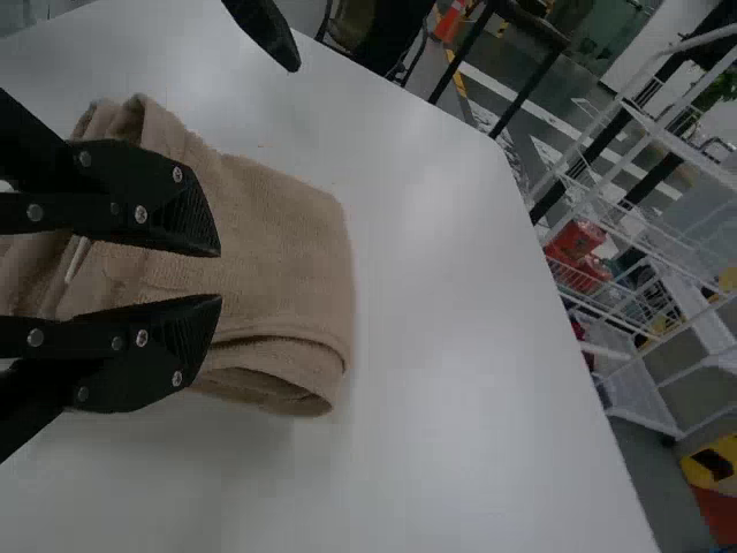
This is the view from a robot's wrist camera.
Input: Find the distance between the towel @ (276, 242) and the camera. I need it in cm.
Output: About 30 cm from the camera.
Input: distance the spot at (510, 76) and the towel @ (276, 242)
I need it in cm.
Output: About 642 cm apart.
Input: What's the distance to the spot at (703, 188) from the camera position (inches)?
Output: 85 in.
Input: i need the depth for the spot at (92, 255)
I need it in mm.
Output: The depth is 239 mm.
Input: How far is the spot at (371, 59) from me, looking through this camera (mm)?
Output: 1994 mm, roughly.
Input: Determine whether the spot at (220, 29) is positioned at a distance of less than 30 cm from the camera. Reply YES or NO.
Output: NO
